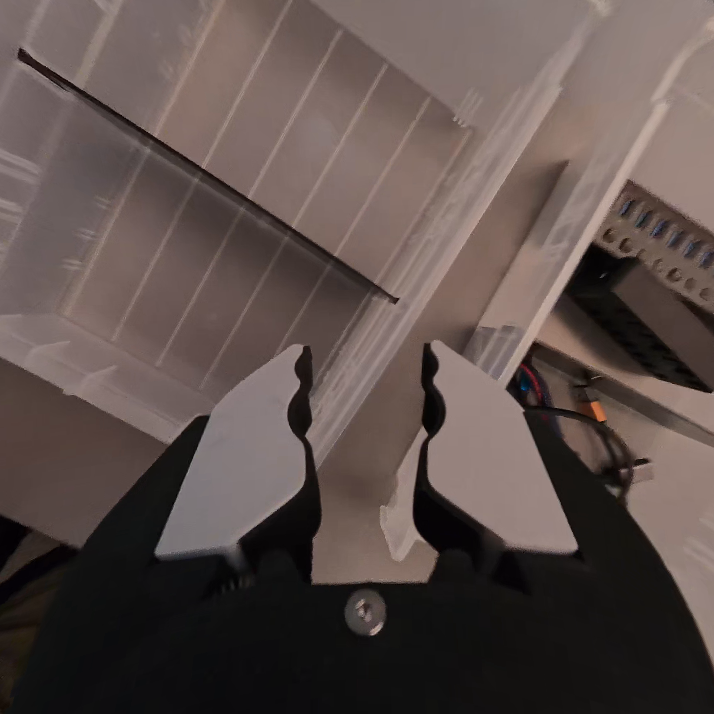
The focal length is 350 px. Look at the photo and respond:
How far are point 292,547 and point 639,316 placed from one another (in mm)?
242

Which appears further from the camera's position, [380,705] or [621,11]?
[621,11]

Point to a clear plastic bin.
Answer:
(89, 344)

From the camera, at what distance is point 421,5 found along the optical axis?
7.90 inches

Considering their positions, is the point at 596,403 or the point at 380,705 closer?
the point at 380,705

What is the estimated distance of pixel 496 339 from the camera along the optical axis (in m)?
0.205

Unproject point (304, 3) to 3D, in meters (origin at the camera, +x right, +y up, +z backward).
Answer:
(-0.032, 0.222, -0.231)

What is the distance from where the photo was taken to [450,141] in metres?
0.243

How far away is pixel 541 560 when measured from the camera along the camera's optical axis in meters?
0.058

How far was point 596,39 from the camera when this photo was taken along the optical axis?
9.21 inches

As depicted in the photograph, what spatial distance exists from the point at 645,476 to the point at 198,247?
386 millimetres

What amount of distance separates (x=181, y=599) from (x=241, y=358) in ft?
0.722

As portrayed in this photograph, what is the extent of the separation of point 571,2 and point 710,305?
207mm

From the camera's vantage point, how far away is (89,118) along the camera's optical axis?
0.214m

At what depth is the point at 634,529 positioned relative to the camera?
0.202 feet

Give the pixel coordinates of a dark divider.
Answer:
[204, 174]

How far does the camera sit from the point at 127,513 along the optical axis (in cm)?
6.9

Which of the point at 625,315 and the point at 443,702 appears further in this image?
the point at 625,315

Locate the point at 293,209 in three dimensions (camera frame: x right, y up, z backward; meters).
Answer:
(-0.044, 0.101, -0.249)
